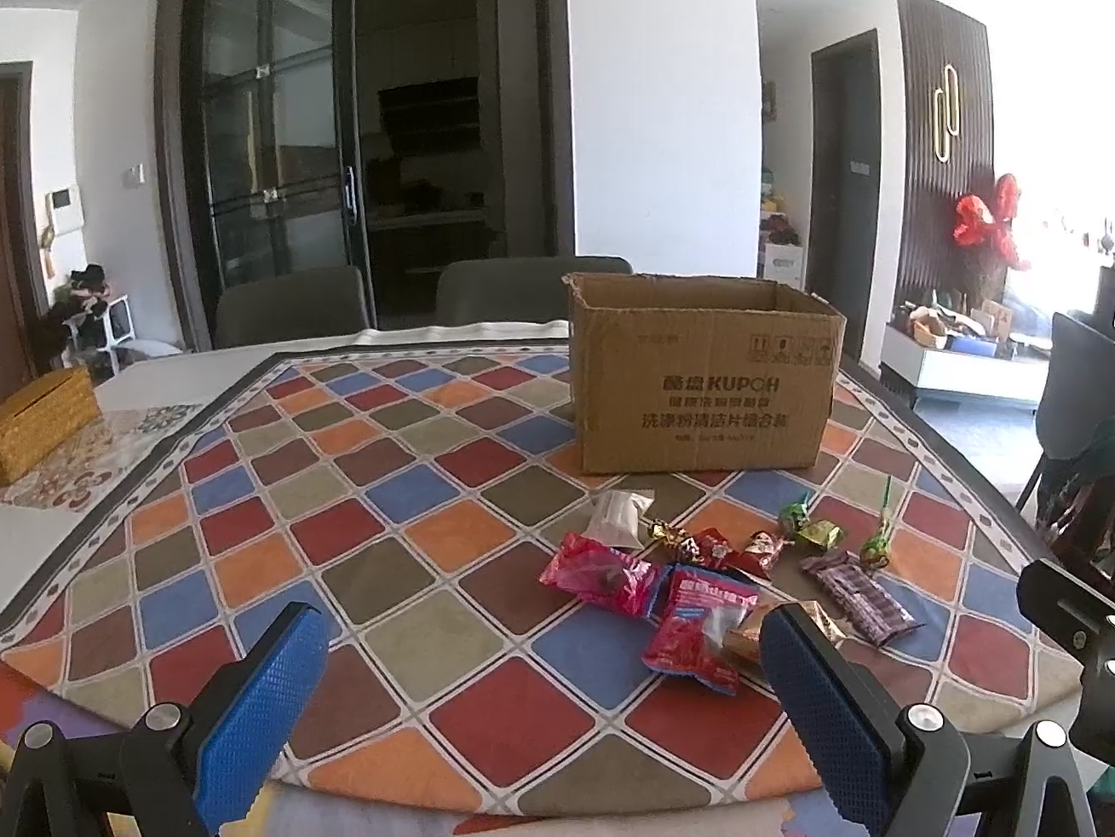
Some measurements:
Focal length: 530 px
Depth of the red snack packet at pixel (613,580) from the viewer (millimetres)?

315 millimetres.

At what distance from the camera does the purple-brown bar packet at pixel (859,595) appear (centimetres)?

30.2 centimetres.

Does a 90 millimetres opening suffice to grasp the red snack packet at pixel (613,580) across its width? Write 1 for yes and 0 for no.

1

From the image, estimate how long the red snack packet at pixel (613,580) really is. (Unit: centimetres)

7.0 centimetres.

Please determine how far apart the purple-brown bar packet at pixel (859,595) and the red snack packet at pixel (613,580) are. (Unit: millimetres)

173 millimetres.

